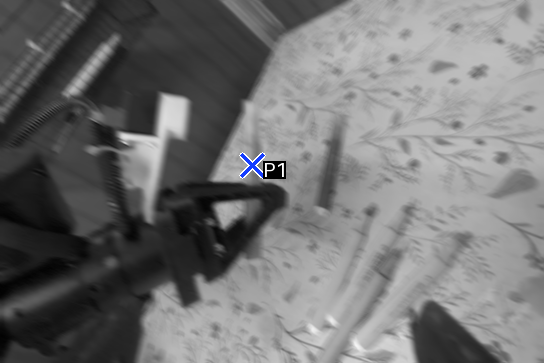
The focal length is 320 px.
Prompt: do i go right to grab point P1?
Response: no

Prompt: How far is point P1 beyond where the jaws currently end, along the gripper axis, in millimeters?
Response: 166 millimetres

